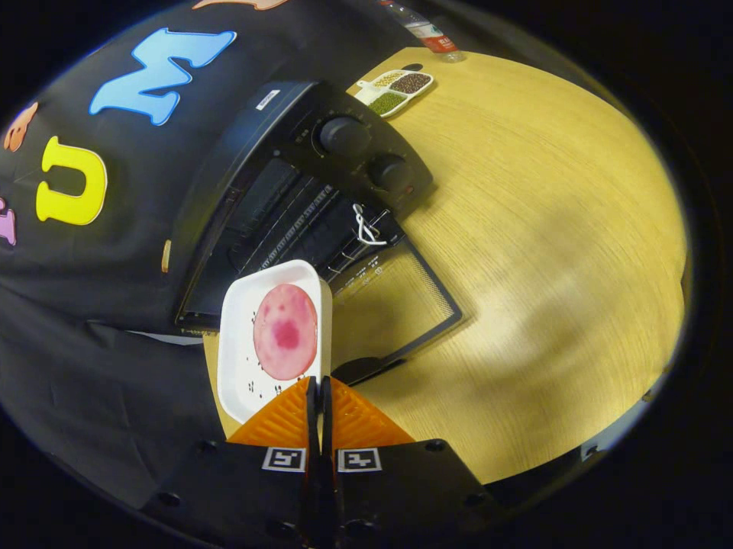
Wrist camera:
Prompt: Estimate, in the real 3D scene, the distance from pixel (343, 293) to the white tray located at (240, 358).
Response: ~15.2 centimetres

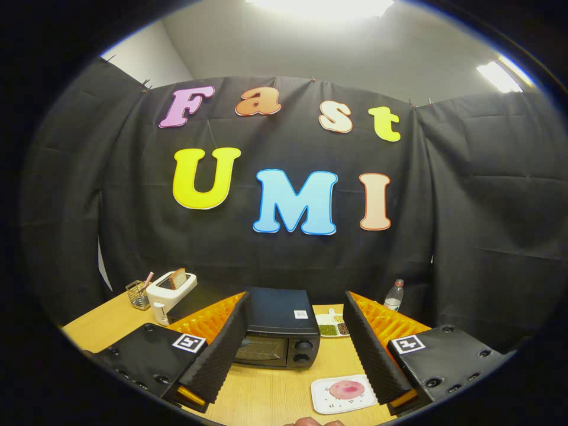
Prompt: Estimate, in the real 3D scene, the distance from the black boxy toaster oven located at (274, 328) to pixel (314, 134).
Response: ~83.8 centimetres

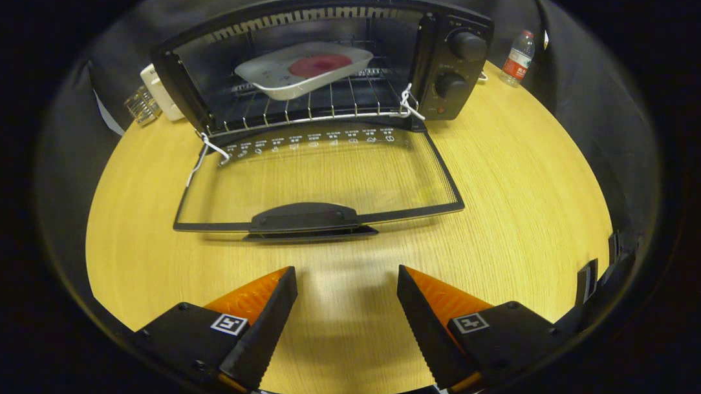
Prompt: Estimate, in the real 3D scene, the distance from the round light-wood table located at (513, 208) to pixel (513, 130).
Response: ~17.9 centimetres

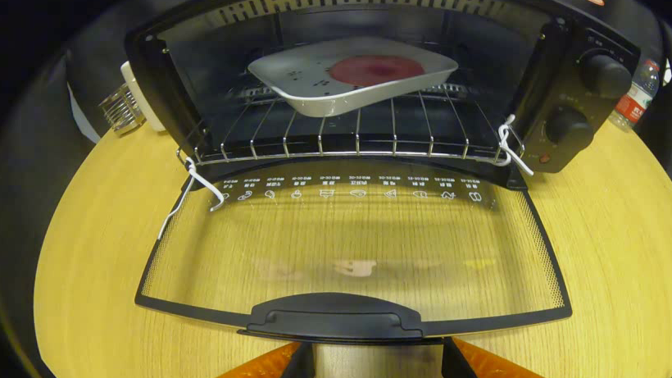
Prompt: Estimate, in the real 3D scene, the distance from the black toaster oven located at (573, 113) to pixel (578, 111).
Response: ~0.8 centimetres

